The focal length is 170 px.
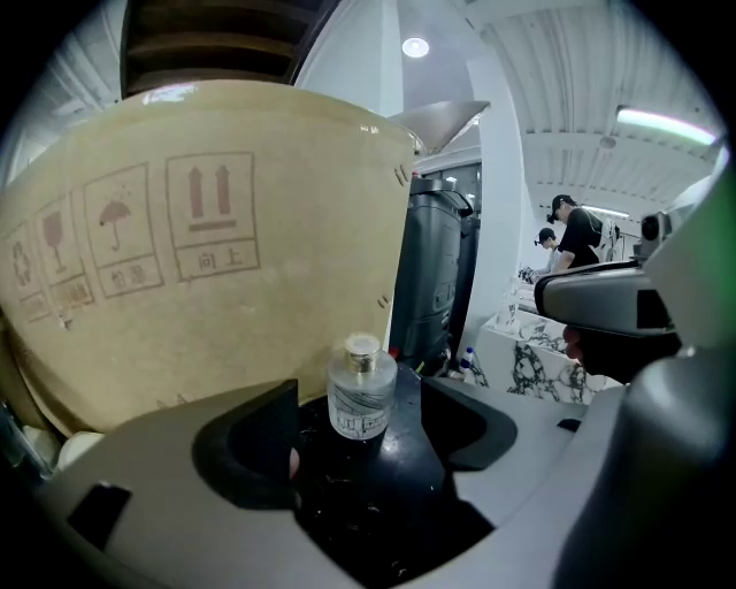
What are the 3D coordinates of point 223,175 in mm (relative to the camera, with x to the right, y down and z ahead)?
(-78, -65, 68)

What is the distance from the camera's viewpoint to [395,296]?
71.9 cm

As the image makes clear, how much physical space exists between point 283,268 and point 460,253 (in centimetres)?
132.2

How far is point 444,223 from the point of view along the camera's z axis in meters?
0.692

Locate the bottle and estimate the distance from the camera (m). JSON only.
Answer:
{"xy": [361, 397], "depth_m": 0.124}

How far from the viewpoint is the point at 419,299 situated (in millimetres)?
716

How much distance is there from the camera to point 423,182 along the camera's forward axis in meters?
0.592

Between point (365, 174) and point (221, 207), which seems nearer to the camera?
point (221, 207)

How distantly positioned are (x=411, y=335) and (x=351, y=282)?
68.0 centimetres

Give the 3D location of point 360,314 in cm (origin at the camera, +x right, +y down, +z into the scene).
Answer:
(-0.6, 2.1, 17.3)

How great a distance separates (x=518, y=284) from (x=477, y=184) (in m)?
6.628

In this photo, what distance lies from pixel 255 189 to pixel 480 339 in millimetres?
689

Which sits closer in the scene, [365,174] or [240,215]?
[240,215]

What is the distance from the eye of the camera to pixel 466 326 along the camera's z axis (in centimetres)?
107.8

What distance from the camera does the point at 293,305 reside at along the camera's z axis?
126 mm

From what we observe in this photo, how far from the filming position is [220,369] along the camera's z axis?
10.6 cm

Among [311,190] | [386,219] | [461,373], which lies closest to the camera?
[311,190]

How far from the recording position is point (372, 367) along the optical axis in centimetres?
13.7
